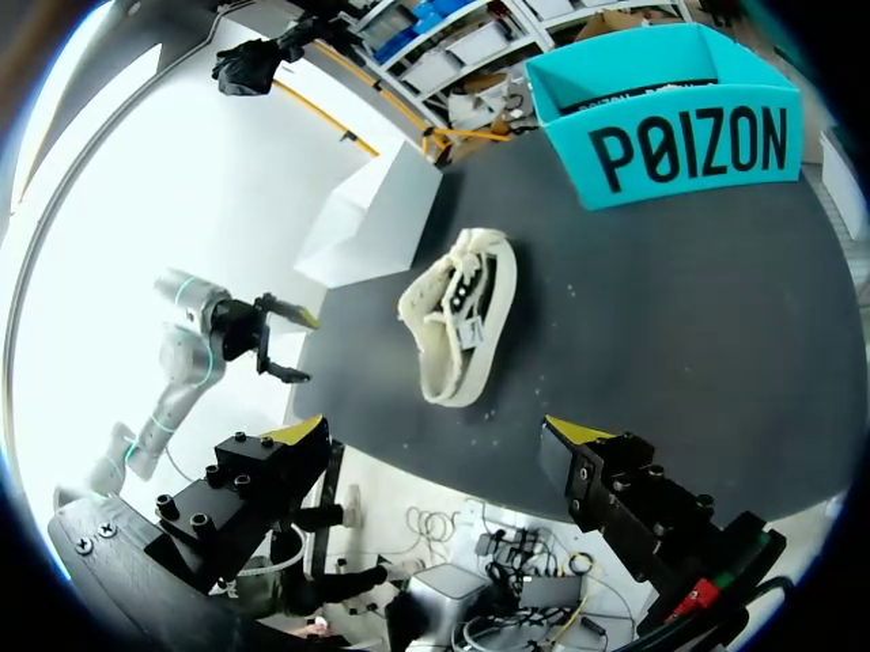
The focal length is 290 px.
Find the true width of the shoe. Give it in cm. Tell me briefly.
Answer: Best guess: 14.0 centimetres.
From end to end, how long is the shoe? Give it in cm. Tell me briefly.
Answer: 23.8 centimetres or so.
